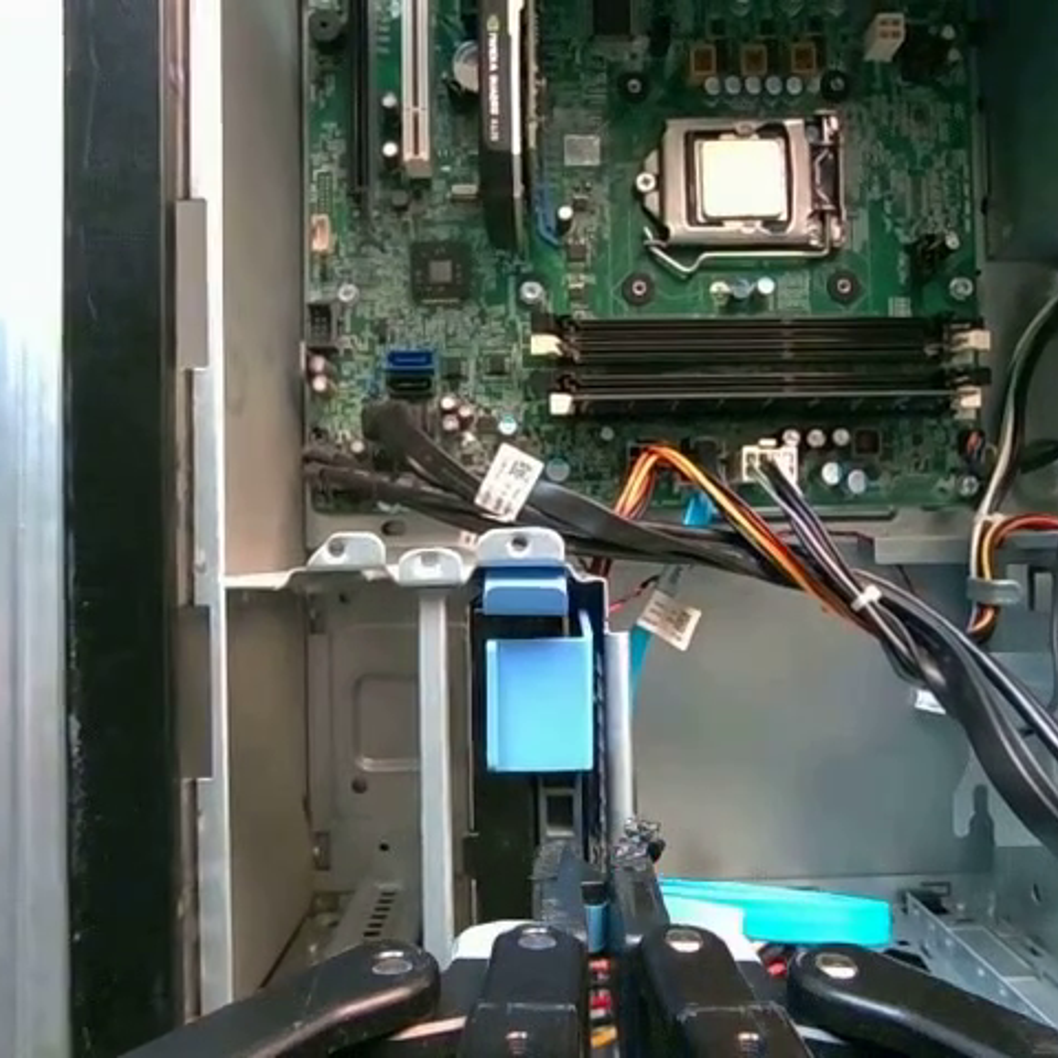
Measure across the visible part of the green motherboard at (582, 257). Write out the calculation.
True size ≈ 24.2 cm
Edges: (309, 257), (975, 257)
Apparent size = 975 - 309 = 666 px
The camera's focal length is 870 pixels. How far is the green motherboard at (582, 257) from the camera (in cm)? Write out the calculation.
Depth = focal length · true size / apparent size = 870 · 24.2 / 666 = 31.6 cm
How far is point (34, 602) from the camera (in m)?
0.33
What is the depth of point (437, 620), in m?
0.17
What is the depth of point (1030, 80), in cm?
29.8
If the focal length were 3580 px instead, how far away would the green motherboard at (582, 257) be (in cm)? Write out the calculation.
Depth = focal length · true size / apparent size = 3580 · 24.2 / 666 = 130.1 cm
